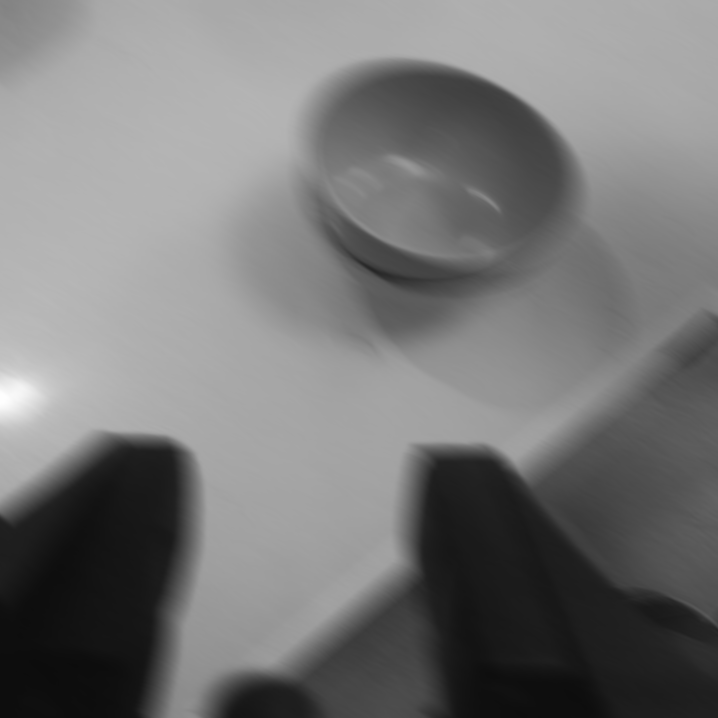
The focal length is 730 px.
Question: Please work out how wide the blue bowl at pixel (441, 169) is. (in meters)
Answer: 0.132 m.

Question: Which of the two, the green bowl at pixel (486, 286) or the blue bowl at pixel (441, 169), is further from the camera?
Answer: The blue bowl.

